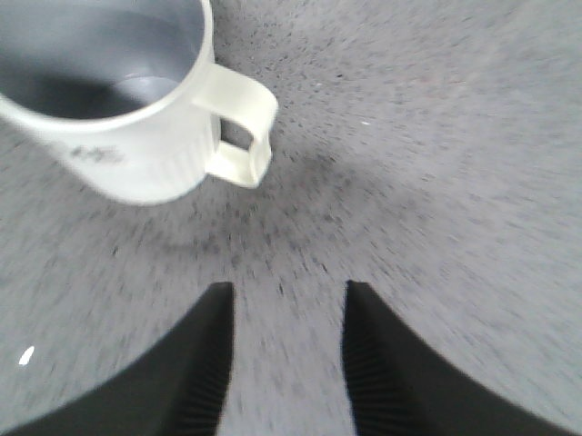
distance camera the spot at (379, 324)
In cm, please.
8.7

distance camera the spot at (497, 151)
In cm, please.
26.9

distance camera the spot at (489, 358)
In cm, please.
23.5

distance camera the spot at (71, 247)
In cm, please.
23.7

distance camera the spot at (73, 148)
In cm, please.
17.0

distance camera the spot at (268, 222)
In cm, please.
24.5

